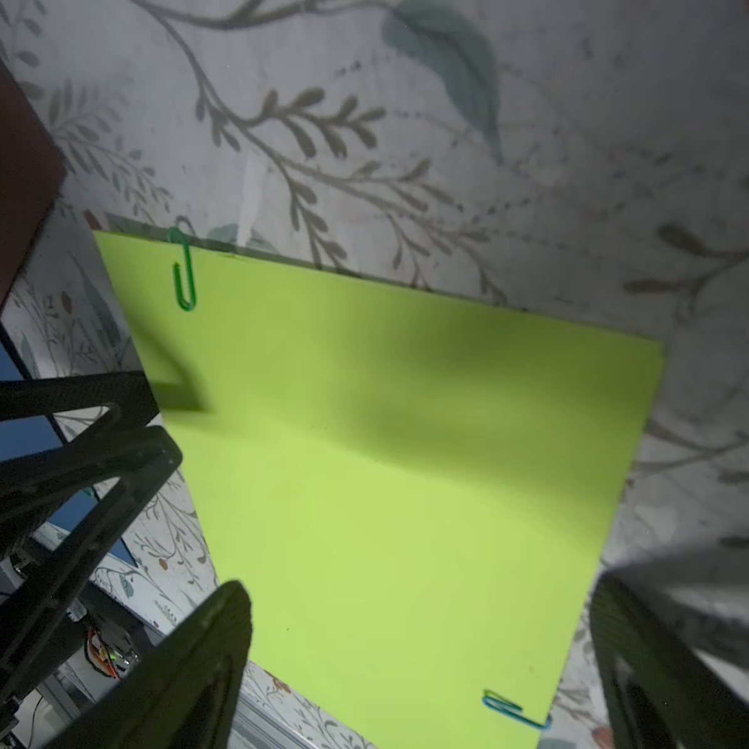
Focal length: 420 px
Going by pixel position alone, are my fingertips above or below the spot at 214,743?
above
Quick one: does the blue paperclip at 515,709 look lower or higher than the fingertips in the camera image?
lower
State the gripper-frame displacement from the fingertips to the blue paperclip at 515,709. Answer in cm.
right by 2.7 cm; down by 5.8 cm; forward by 0.9 cm
